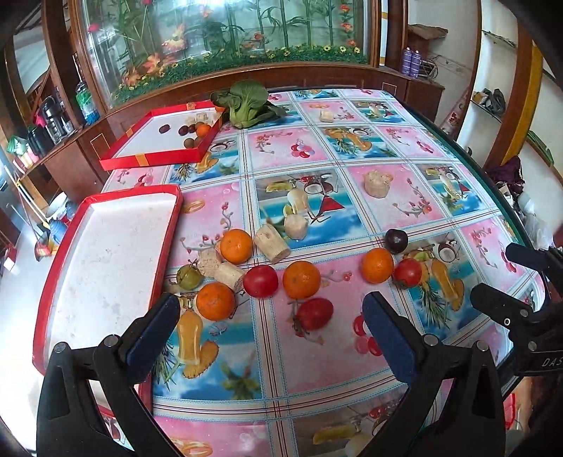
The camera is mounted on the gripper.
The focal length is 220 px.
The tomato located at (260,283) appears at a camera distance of 7.5 in.
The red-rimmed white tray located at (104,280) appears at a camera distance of 8.6 in.
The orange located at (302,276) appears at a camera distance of 7.4 in.
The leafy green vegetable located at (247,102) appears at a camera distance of 15.1 in.
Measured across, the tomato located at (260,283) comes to 1.3 in.
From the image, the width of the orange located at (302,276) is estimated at 1.4 in.
